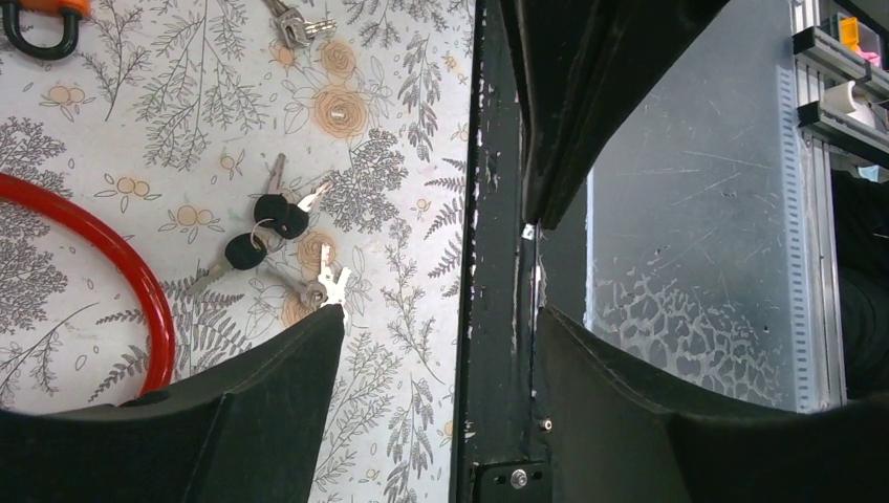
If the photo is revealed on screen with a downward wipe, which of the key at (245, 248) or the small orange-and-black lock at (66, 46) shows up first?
the small orange-and-black lock
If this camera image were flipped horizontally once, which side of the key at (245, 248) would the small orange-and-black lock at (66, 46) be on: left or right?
right
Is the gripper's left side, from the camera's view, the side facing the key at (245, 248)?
yes
